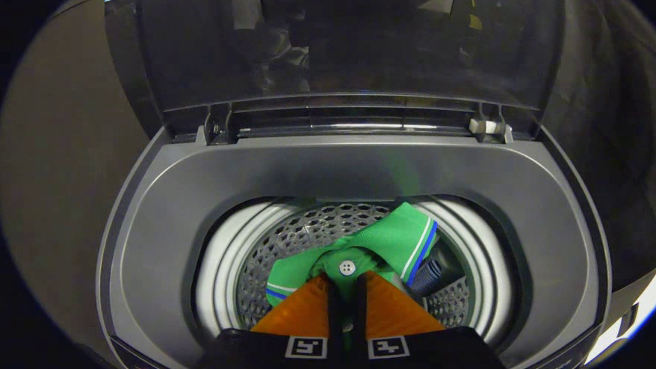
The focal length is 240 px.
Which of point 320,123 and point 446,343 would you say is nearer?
point 446,343

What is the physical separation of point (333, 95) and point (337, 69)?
2.6 cm

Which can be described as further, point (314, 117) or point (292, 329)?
point (314, 117)

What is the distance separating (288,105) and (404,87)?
0.097 meters

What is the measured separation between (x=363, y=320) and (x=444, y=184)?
158 mm

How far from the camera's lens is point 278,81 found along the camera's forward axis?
179mm

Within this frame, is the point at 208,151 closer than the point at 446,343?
No

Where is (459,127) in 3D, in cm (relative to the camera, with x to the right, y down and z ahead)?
(11.8, -5.9, 19.2)

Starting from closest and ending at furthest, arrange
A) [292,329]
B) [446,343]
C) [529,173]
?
[446,343] < [292,329] < [529,173]

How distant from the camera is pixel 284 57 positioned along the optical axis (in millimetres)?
162

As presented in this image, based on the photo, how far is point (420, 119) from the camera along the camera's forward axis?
0.634ft

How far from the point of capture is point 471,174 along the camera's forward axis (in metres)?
0.187

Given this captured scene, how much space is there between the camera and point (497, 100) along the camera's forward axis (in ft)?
0.546

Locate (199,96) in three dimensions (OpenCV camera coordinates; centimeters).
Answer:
(-12.1, -9.1, 19.1)

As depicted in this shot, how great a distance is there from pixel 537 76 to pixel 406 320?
0.241 m

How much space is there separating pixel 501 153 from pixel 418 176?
77 millimetres

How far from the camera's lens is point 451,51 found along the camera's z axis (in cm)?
14.1

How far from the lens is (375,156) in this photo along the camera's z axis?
183 mm

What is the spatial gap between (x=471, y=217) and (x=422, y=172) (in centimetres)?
8.1

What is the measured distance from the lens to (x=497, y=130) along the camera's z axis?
16.9 centimetres

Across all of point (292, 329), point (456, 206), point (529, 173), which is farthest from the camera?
point (456, 206)

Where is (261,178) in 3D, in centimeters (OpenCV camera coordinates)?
(-5.9, -0.5, 21.3)

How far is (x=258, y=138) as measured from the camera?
0.630 ft
